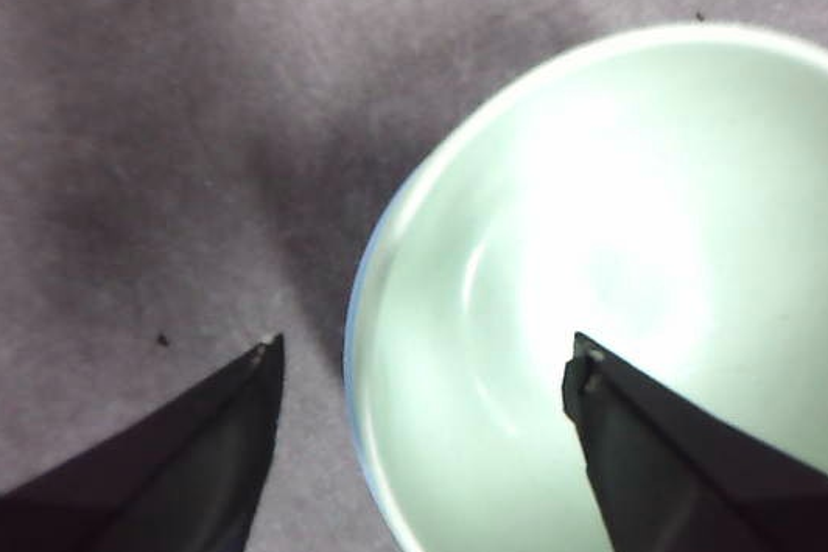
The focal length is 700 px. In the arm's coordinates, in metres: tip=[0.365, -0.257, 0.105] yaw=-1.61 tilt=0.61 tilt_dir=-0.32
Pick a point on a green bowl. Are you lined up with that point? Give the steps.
Green bowl: at (665, 308)
Spot straight below the gripper: (389, 362)
Gap right in the picture ≈ 0.093 m
Gap up in the picture ≈ 0.018 m
Picture right, in the arm's axes = (cos(yaw), sin(yaw)) = (cos(-1.61), sin(-1.61)) = (-0.039, -0.999)
Picture up, in the arm's axes = (-sin(yaw), cos(yaw)) = (0.999, -0.039)
Move = gap right × picture right + gap up × picture up = 0.093 × (-0.039, -0.999) + 0.018 × (0.999, -0.039) = (0.014, -0.094) m
Target = tip + move = (0.365, -0.257) + (0.014, -0.094) = (0.379, -0.351) m
Length of the move = √(0.014² + (-0.094)²) = 0.095 m
Lined up (within 0.02 m)? 0.095 ≥ 0.02, so no
